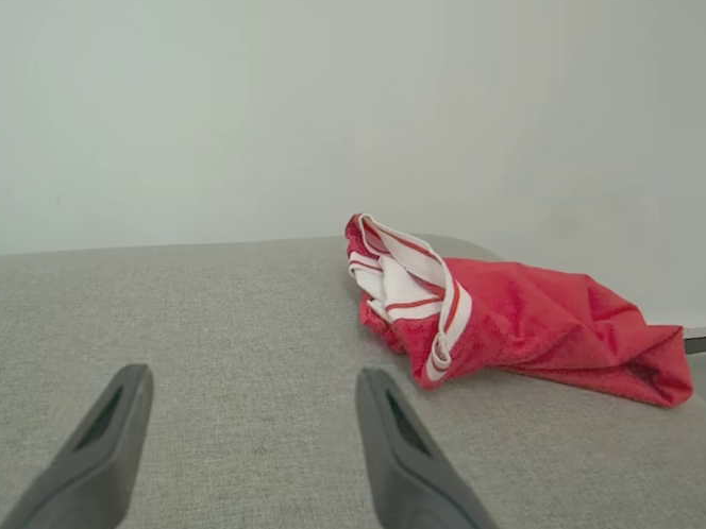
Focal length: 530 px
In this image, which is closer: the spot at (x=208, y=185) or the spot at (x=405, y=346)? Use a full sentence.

Looking at the spot at (x=208, y=185) and the spot at (x=405, y=346), the camera sits closer to the spot at (x=405, y=346).

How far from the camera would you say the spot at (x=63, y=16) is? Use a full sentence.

The image puts the spot at (x=63, y=16) at a depth of 536 millimetres.

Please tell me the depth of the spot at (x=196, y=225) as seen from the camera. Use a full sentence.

As far as I can tell, the spot at (x=196, y=225) is 670 millimetres from the camera.

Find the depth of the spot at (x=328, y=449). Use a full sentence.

In camera coordinates, the spot at (x=328, y=449) has a depth of 245 millimetres.

